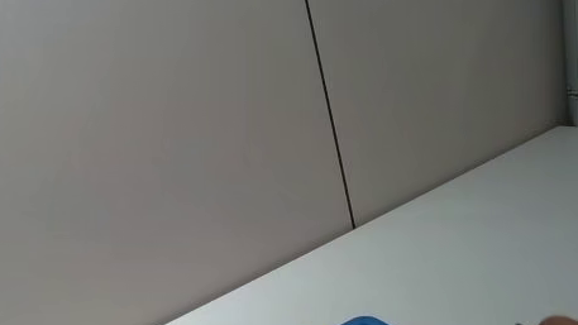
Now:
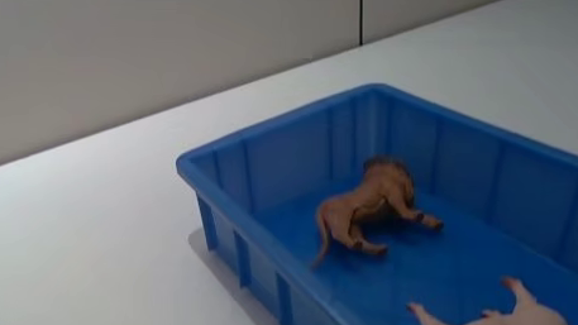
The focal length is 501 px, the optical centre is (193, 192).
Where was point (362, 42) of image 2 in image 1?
[354, 223]
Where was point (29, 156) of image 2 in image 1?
out of view
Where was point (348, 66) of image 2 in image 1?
[343, 254]
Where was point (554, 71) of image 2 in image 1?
[549, 252]
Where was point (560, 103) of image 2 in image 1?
[562, 295]
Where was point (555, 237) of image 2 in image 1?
out of view
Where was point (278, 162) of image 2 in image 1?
out of view
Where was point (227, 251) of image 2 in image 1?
out of view
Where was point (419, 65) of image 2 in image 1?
[413, 249]
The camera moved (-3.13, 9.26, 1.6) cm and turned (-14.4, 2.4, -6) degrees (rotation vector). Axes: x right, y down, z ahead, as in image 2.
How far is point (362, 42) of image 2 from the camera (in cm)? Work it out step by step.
In image 1: (354, 223)
Lens distortion: small
Corrected for the turn = (354, 223) rotated by (14.4, -2.4, 6) degrees = (335, 112)
Parallax in y = 112 - 42 = 70 px
Pixels from centre = 112 - 192 = -80 px
Depth = (focal length * move down - pixels from centre * move ahead) / parallax = (501 * 9.26 - (-80) * 1.6) / 70 = (4639.26 - (-128)) / 70 = 4767.26 / 70 = 68.1 cm
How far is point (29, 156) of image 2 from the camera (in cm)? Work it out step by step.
In image 1: out of view, so can't triangulate
Estimated depth: about 54.8 cm
